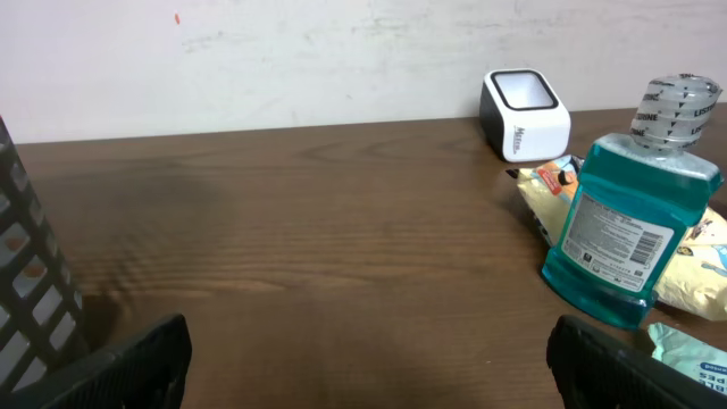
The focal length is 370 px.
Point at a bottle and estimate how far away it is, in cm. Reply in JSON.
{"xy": [648, 188], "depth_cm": 22.2}
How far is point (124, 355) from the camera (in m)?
0.070
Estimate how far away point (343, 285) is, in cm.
31.7
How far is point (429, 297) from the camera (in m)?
0.304
